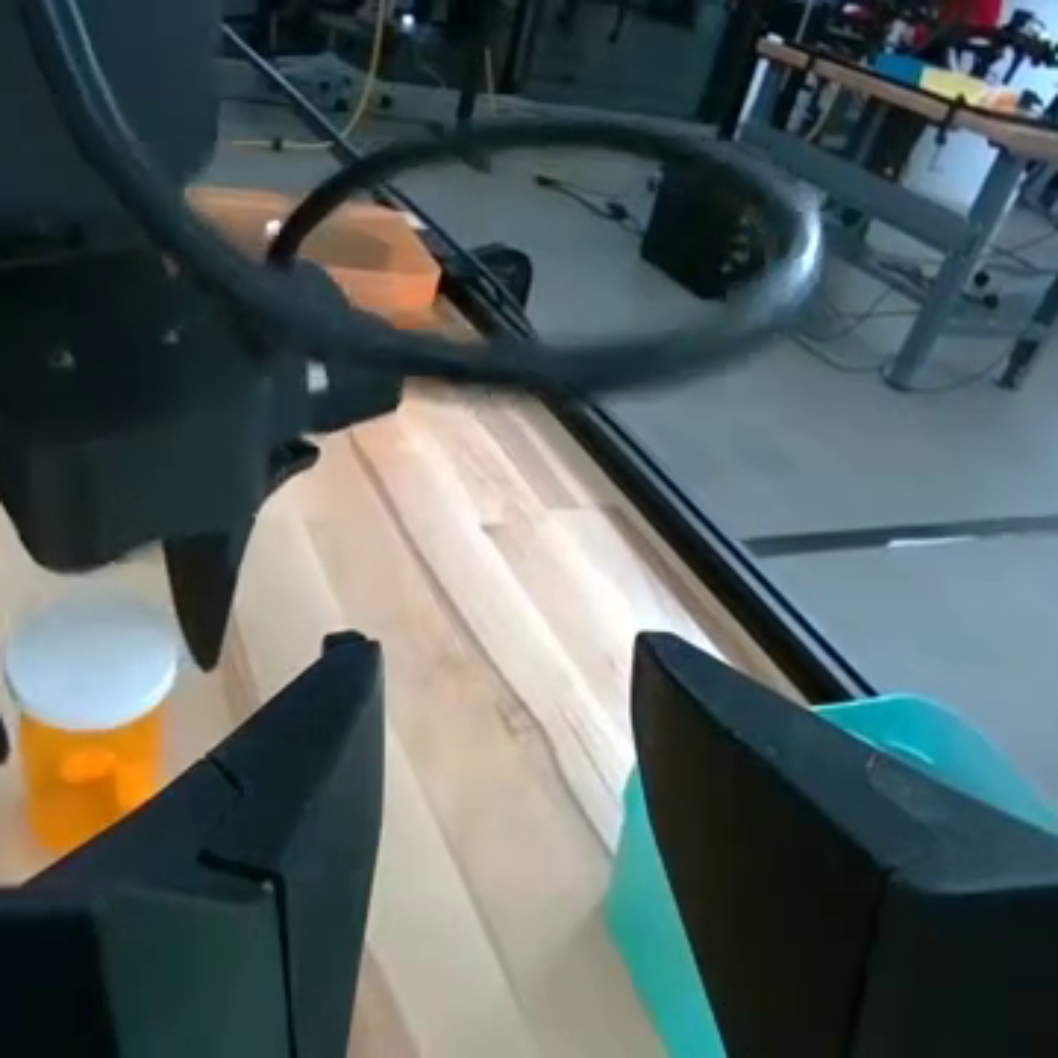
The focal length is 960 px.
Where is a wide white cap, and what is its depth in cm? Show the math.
Location: (95, 648)
Edge pixels: (4, 662), (177, 662)
Apparent size = 177 - 4 = 173 px
Physical size ~ 4.5 cm
Depth = focal length * physical size / apparent size = 960 * 4.5 / 173 = 25.0 cm
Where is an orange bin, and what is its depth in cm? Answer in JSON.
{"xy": [368, 230], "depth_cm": 62.8}
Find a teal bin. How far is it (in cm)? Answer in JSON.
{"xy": [903, 724], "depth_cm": 31.3}
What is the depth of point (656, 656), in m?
0.098
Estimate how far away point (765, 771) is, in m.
0.072
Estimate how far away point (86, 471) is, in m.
0.165
